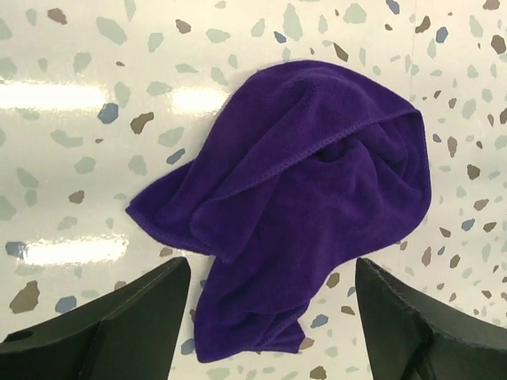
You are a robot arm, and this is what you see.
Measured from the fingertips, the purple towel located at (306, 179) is 12 centimetres away.
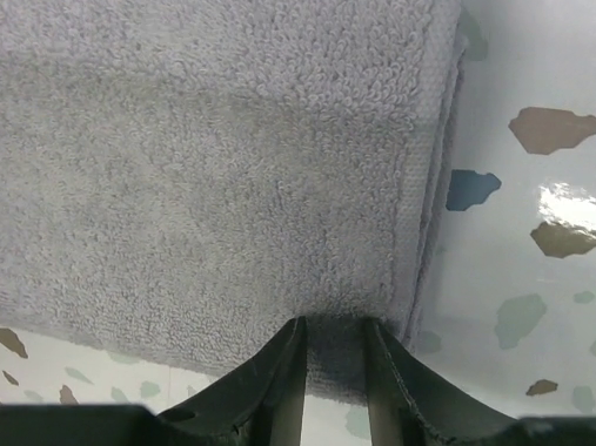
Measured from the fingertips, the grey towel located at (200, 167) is 7 centimetres away.
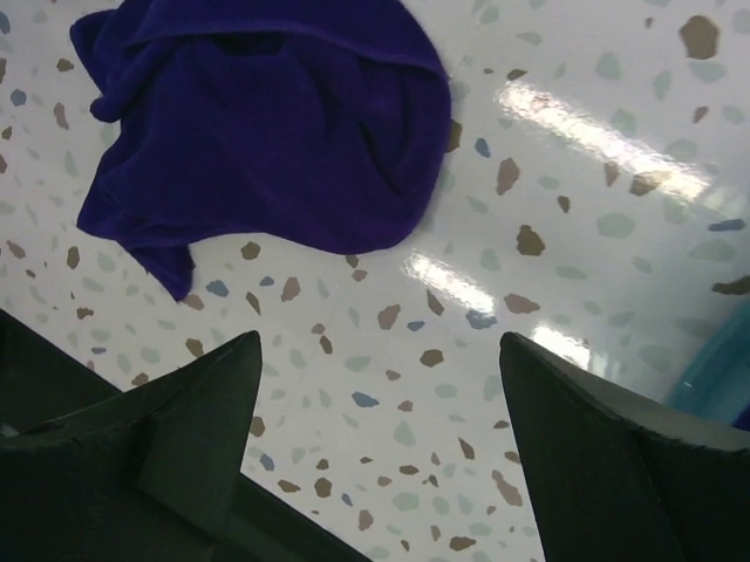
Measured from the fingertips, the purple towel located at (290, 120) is 16 centimetres away.
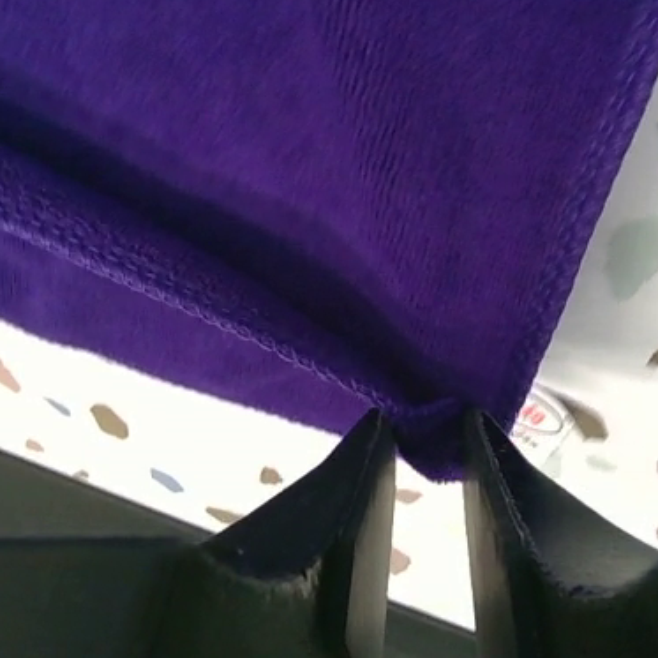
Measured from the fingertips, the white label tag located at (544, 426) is 5 centimetres away.
